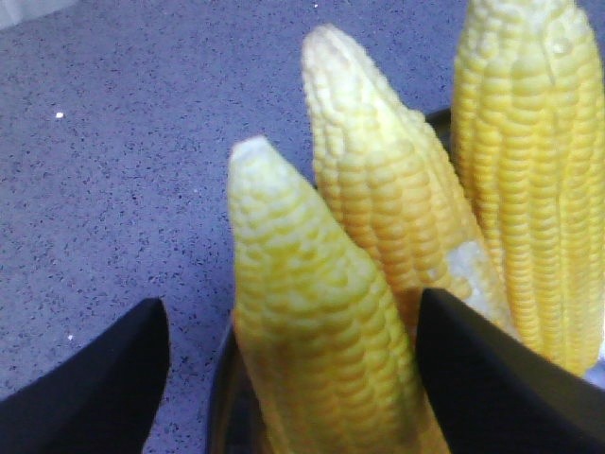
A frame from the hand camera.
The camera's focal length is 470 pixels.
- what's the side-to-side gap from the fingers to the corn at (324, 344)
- right: 0.6 cm
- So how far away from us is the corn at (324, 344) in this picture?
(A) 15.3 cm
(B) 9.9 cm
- B
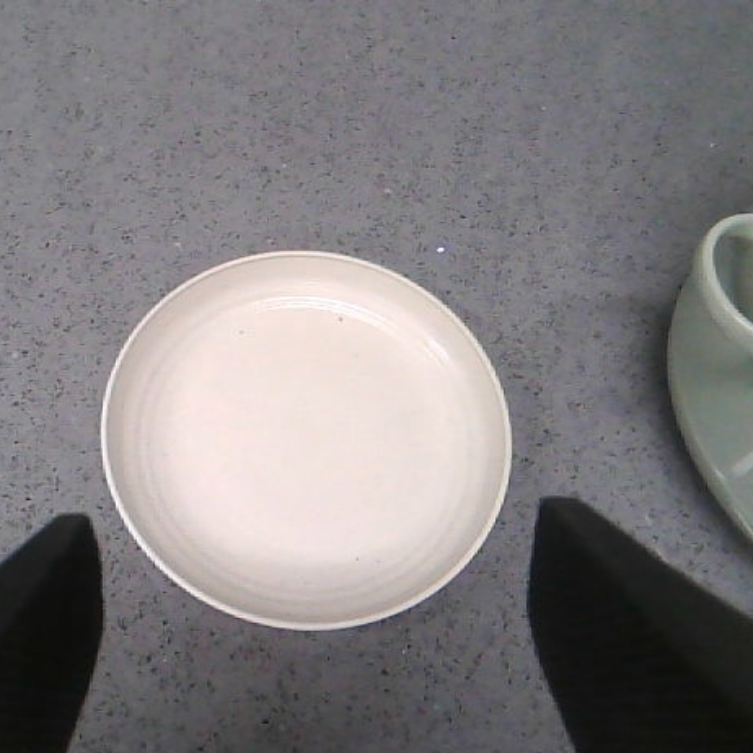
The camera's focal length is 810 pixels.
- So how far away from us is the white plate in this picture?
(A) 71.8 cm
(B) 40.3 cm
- B
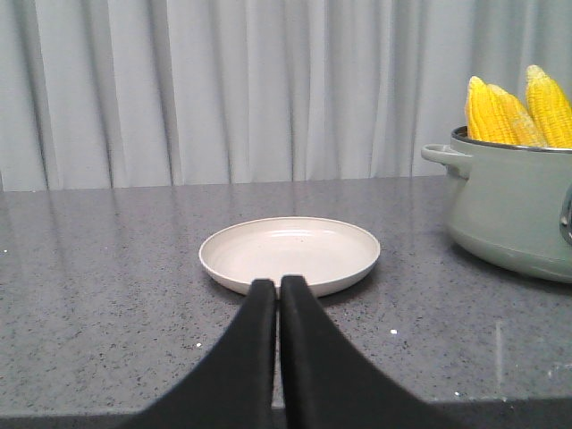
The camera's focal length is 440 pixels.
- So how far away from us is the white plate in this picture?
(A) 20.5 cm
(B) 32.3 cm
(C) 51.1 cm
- C
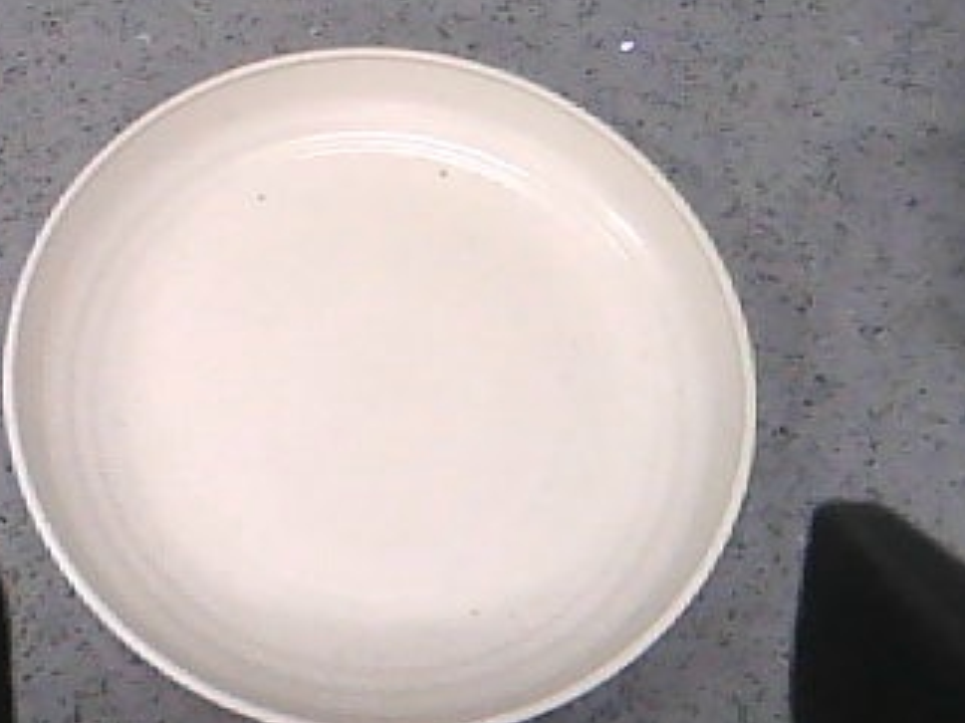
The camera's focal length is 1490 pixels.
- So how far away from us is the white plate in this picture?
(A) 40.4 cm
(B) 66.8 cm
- A
